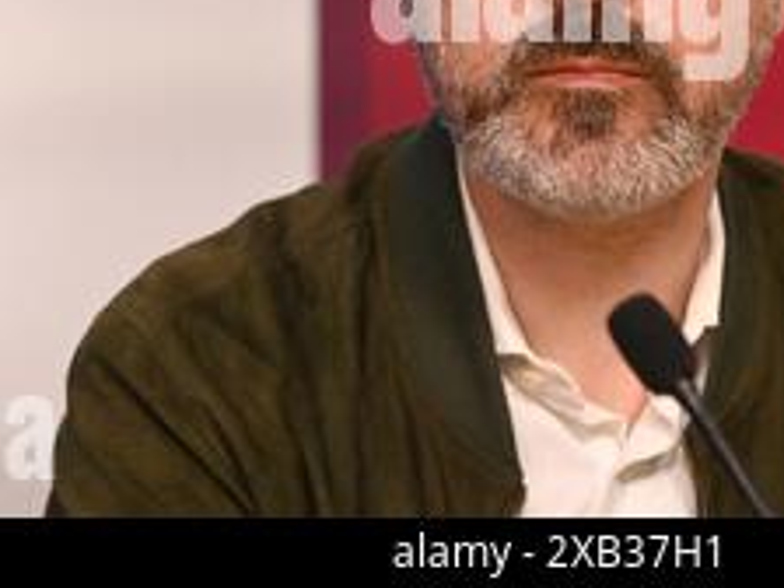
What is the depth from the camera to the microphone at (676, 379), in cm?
259.9
